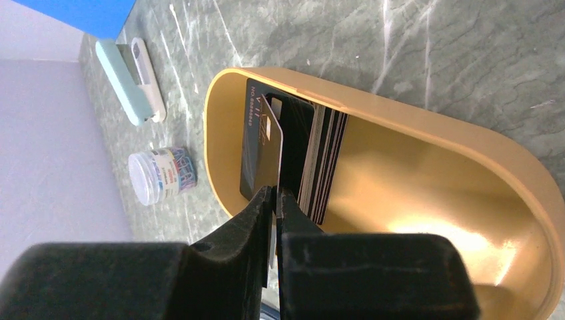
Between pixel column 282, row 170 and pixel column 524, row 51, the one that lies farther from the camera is pixel column 282, row 170.
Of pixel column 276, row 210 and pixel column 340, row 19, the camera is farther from pixel column 340, row 19.
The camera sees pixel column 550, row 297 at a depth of 3 inches.
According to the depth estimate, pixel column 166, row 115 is 14 inches from the camera.
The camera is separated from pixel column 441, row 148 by 5 inches.
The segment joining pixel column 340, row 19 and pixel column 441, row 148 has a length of 3 inches.
